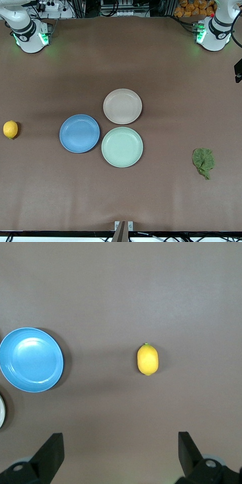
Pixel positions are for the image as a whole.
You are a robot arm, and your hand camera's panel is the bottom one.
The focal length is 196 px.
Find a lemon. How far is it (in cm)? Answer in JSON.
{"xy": [147, 358], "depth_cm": 54.1}
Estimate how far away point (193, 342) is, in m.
0.580
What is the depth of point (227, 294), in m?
0.549
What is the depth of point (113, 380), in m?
0.614
